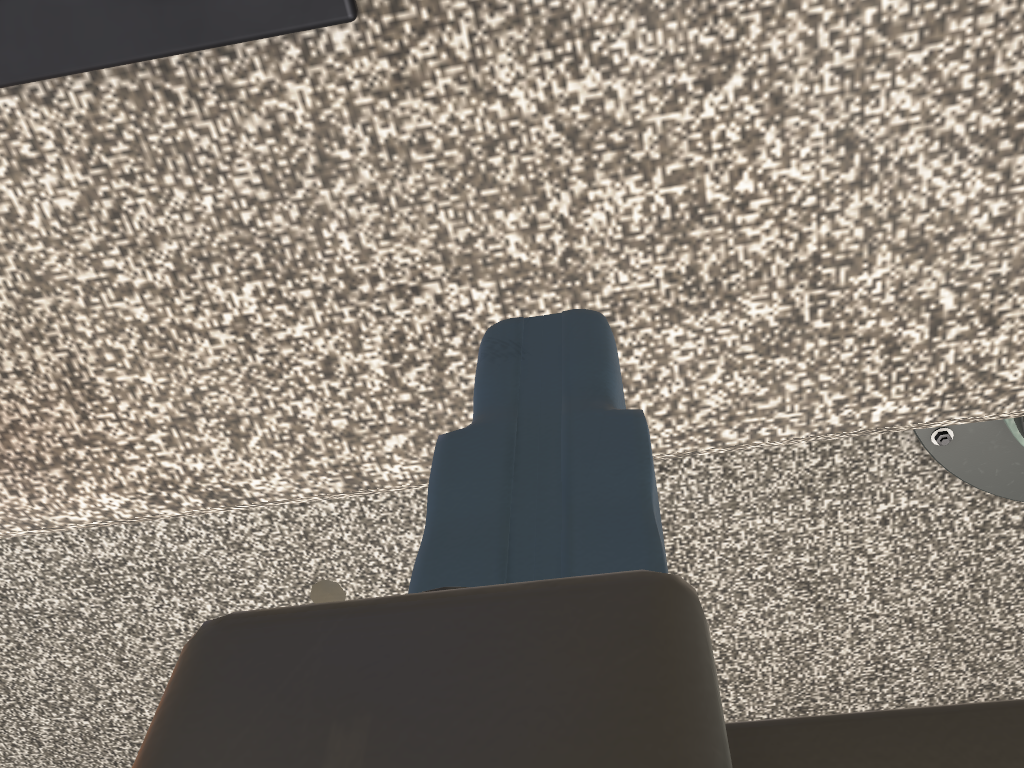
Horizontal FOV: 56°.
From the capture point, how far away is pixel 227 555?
1376mm

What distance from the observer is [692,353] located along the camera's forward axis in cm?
25.6

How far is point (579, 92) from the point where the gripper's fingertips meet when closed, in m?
0.091

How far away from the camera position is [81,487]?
290mm

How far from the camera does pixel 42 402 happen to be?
0.897ft

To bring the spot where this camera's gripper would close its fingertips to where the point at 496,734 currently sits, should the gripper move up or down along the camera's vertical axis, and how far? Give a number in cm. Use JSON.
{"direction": "down", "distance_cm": 1.7}

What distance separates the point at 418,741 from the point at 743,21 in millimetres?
196

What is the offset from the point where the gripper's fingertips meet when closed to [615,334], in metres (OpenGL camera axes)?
(0.020, 0.013, -0.095)

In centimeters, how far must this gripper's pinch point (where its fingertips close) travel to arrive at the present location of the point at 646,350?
10.2

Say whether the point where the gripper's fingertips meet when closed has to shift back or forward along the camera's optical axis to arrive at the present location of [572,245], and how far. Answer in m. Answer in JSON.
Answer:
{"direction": "forward", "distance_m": 0.082}

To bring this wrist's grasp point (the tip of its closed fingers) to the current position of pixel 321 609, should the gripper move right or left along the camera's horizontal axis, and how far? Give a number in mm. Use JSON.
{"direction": "left", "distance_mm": 19}

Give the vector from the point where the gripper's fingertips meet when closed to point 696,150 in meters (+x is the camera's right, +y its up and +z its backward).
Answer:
(0.036, 0.055, -0.067)

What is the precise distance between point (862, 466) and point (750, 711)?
49.4 cm

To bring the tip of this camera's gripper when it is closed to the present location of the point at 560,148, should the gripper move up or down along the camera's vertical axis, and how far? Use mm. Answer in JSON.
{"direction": "up", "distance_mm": 56}

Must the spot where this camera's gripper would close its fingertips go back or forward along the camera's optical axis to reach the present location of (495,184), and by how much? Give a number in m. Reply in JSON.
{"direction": "forward", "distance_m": 0.074}

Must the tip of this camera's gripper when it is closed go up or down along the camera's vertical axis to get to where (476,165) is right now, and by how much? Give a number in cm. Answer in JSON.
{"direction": "up", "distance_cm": 5.2}

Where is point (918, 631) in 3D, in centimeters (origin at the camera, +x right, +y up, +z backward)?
(59.0, -35.9, -139.9)

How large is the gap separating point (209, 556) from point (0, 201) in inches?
47.80

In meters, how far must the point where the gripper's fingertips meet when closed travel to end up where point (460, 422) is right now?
0.116

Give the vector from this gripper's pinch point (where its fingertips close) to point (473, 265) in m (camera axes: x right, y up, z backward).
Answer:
(-0.017, 0.030, -0.086)
